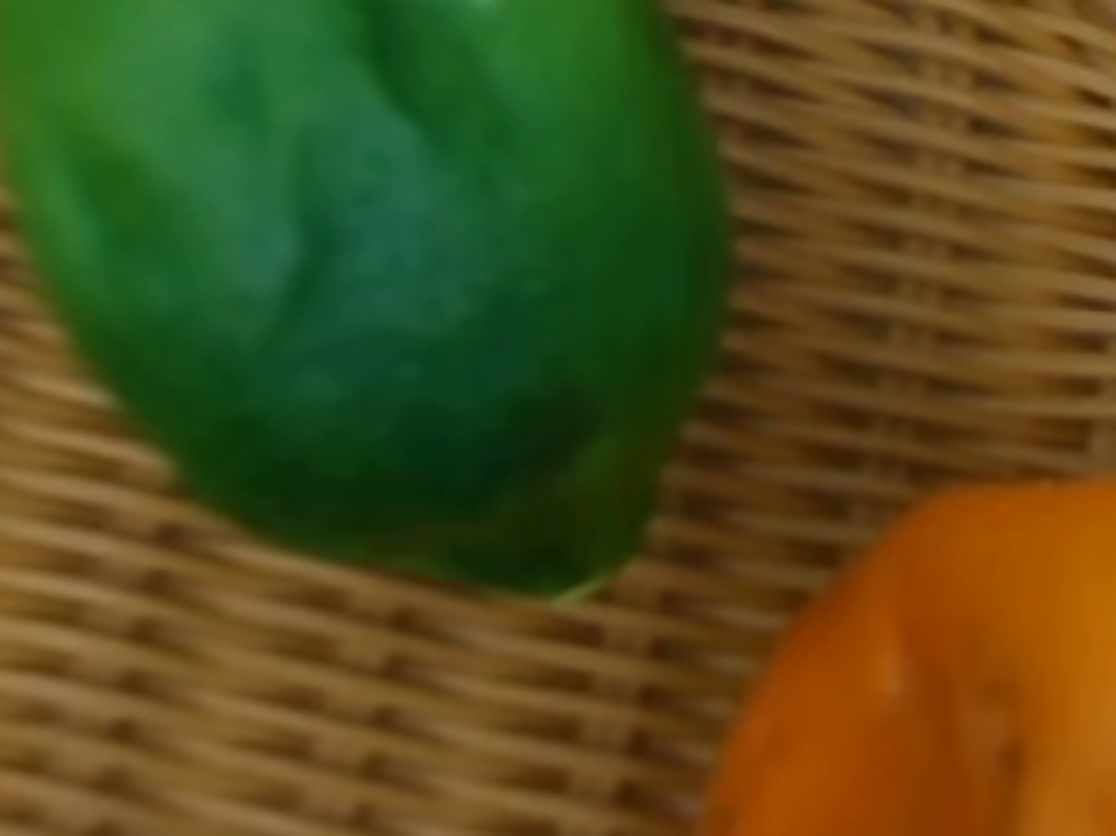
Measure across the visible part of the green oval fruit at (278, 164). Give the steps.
Real size ≈ 6.0 cm
Edges: (39, 264), (659, 6)
Size in pixels = √((659 - 39)² + (264 - 6)²) = 672 px
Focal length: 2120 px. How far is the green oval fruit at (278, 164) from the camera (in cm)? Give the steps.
Distance from the camera = focal length × real size / size in pixels = 2120 × 6.0 / 672 = 18.9 cm
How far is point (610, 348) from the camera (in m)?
0.190
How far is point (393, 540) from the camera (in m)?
0.193
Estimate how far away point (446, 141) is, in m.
0.179
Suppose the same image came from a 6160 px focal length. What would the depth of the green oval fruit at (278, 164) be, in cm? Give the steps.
Distance from the camera = focal length × real size / size in pixels = 6160 × 6.0 / 672 = 55.0 cm
